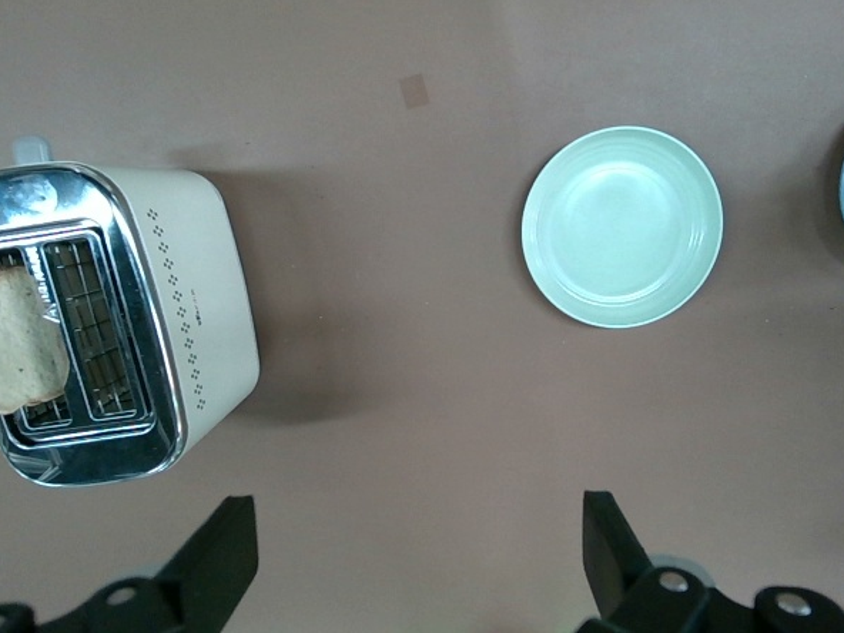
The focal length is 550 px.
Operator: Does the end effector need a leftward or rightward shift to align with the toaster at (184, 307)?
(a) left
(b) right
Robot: a
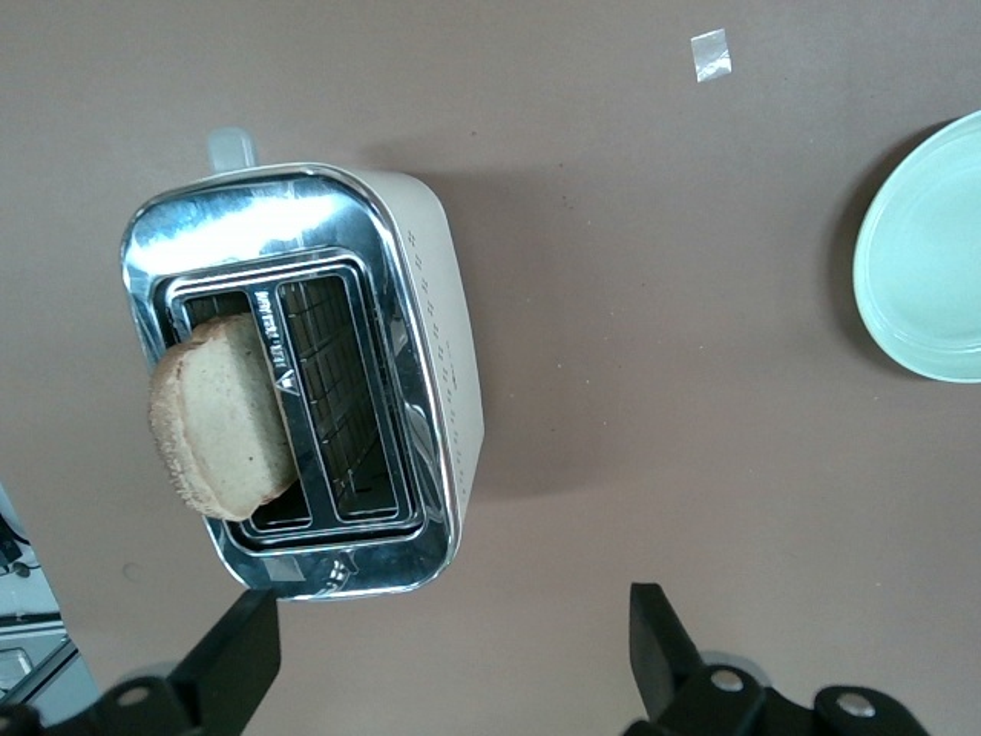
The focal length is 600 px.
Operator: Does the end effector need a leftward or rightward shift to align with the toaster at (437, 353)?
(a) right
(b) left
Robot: b
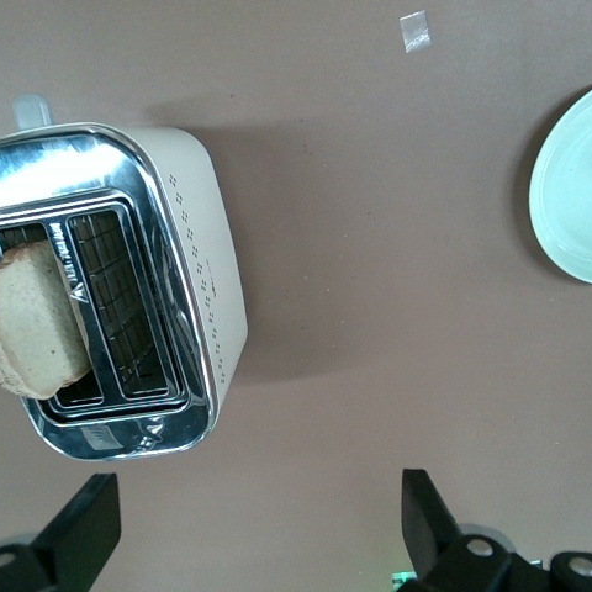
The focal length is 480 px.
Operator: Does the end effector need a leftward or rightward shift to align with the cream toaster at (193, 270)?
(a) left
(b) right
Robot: a
